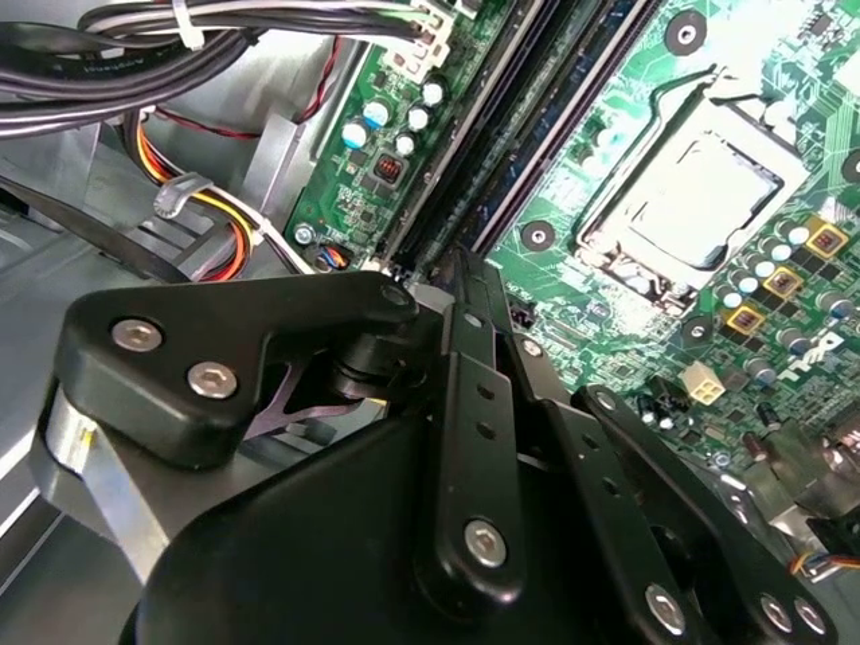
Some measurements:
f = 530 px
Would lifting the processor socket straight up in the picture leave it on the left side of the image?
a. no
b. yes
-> a. no
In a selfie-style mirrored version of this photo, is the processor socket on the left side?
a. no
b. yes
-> b. yes
